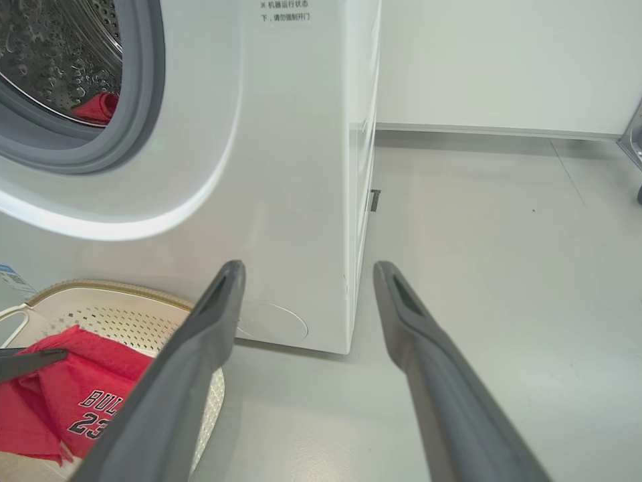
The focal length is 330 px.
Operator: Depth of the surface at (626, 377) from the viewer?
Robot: 0.436 meters.
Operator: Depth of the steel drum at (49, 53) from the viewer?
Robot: 0.428 meters.
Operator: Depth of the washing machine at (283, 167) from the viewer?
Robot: 0.240 meters.
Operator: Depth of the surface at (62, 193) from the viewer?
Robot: 0.325 meters.
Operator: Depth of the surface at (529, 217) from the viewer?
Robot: 0.658 meters.
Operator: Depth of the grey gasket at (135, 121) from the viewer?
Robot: 0.248 meters.
